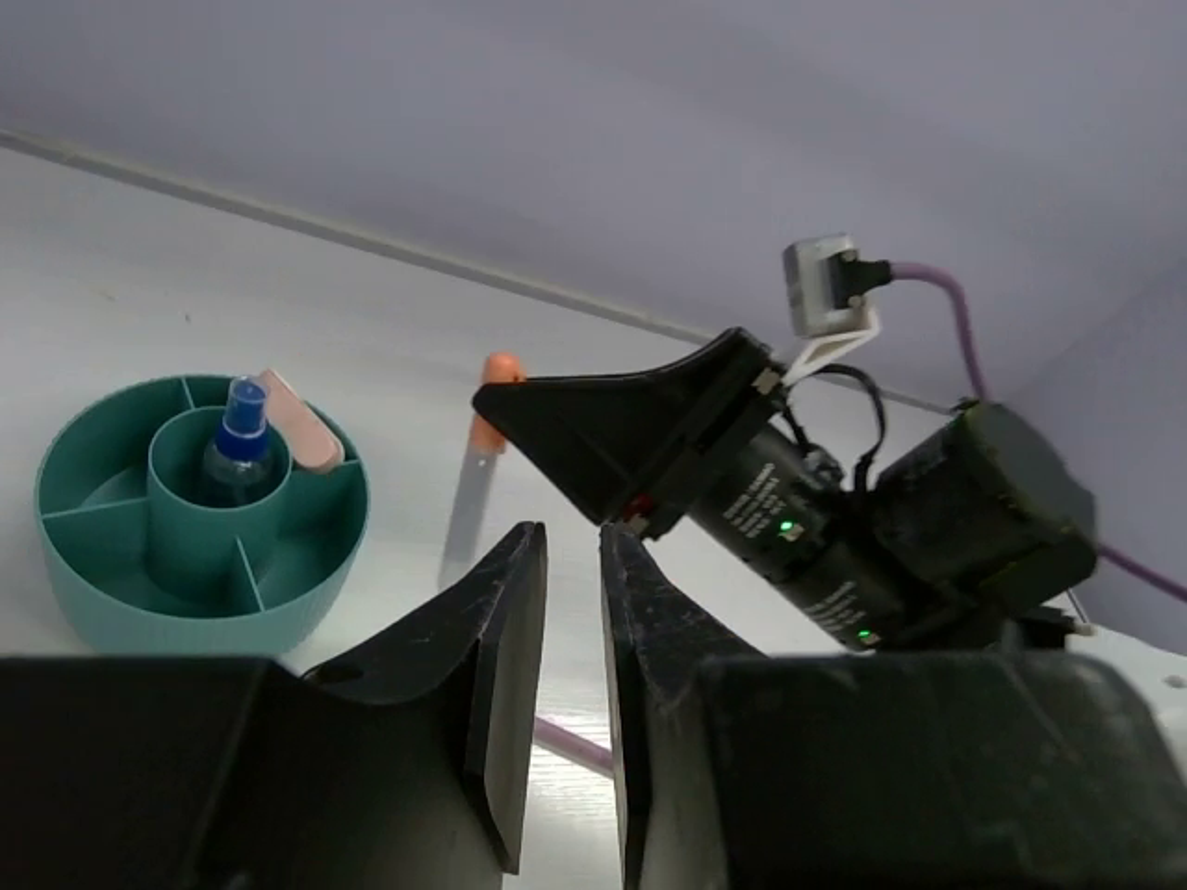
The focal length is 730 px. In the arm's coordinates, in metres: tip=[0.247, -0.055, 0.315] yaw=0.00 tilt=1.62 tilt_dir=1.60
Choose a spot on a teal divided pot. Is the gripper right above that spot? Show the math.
Teal divided pot: pixel (158, 573)
Spot straight below the gripper: (331, 868)
Error right in the picture ≈ -0.121 m
Error up in the picture ≈ 0.114 m
Picture right, in the arm's axes = (cos(yaw), sin(yaw)) = (cos(0.00), sin(0.00)) = (1.000, 0.000)
Picture up, in the arm's axes = (-sin(yaw), cos(yaw)) = (0.000, 1.000)
Move = error right × picture right + error up × picture up = -0.121 × (1.000, 0.000) + 0.114 × (0.000, 1.000) = (-0.121, 0.114) m
Goal = tip + move = (0.247, -0.055) + (-0.121, 0.114) = (0.126, 0.059) m
Length of the move = √((-0.121)² + 0.114²) = 0.166 m
Lined up (within 0.02 m)? 0.166 ≥ 0.02, so no
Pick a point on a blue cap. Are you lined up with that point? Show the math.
Blue cap: pixel (242, 440)
Spot straight below the gripper: (331, 868)
Error right in the picture ≈ -0.094 m
Error up in the picture ≈ 0.137 m
Picture right, in the arm's axes = (cos(yaw), sin(yaw)) = (cos(0.00), sin(0.00)) = (1.000, 0.000)
Picture up, in the arm's axes = (-sin(yaw), cos(yaw)) = (0.000, 1.000)
Move = error right × picture right + error up × picture up = -0.094 × (1.000, 0.000) + 0.137 × (0.000, 1.000) = (-0.094, 0.137) m
Goal = tip + move = (0.247, -0.055) + (-0.094, 0.137) = (0.153, 0.082) m
Length of the move = √((-0.094)² + 0.137²) = 0.166 m
Lined up (within 0.02 m)? 0.166 ≥ 0.02, so no
